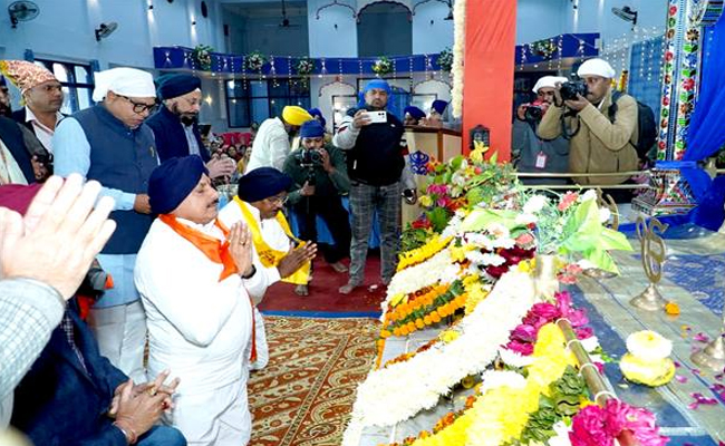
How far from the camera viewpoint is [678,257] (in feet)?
7.29

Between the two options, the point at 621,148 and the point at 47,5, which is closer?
the point at 621,148

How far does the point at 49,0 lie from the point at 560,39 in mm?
11442

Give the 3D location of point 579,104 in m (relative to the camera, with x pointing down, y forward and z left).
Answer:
(-0.73, 3.24, -1.34)

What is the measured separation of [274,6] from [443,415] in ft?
67.5

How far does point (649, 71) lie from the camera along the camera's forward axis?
841cm

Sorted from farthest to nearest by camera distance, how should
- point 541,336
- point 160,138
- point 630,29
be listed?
point 630,29 → point 160,138 → point 541,336

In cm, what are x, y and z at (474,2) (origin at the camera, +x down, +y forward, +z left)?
(-162, 385, -82)

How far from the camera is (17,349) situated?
633 mm

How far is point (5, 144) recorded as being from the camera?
2.37 m

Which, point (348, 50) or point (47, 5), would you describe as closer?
point (47, 5)

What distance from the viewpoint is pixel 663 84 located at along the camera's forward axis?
12.4 ft

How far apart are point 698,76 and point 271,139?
10.8 ft

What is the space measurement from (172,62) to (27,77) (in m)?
12.3

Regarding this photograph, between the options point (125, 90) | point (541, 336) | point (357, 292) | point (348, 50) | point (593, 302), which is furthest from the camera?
point (348, 50)

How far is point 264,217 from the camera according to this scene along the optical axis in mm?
2656

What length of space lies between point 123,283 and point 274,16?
21252 mm

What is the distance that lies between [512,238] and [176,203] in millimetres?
1201

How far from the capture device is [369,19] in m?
20.2

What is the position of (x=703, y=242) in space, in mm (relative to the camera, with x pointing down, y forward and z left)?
(92, 2463, -1601)

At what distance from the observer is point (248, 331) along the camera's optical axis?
6.38 feet

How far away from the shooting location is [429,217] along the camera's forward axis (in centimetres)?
344

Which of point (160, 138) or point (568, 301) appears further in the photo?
point (160, 138)
